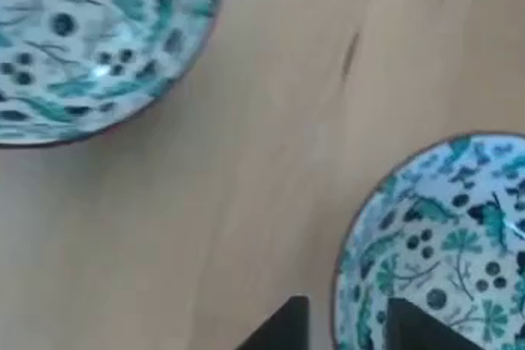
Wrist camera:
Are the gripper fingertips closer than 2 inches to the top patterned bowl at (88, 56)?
no
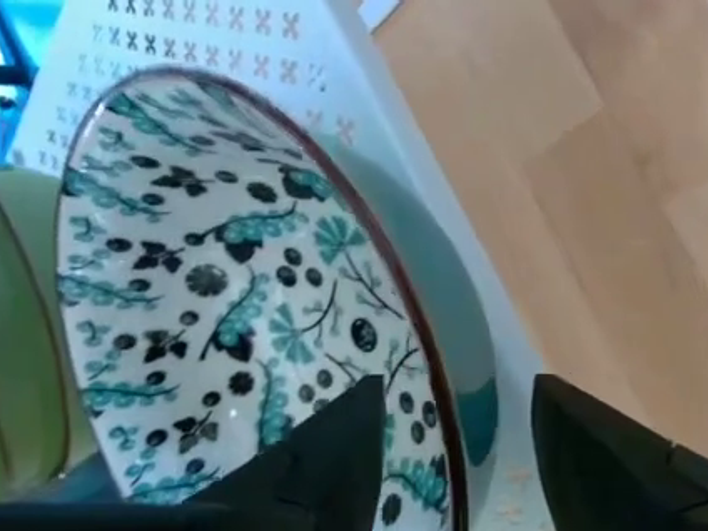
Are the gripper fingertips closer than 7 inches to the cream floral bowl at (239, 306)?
yes
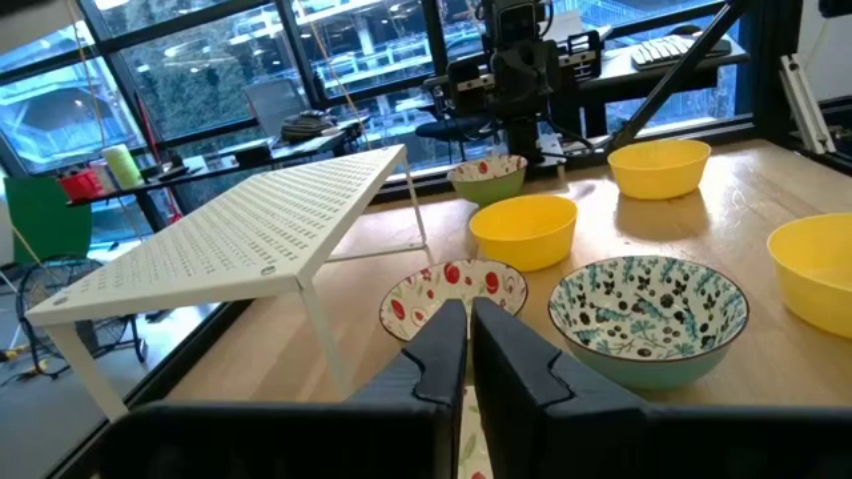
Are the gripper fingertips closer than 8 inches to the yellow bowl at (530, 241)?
no
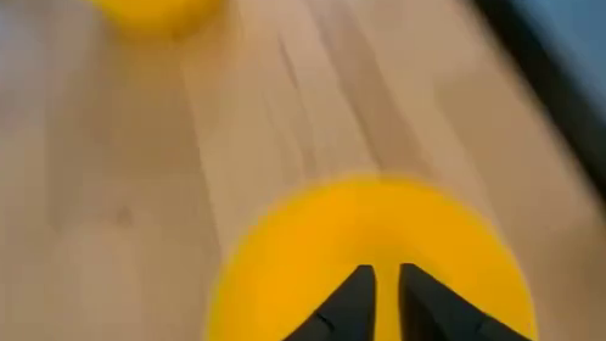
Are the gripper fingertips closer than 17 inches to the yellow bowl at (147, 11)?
yes
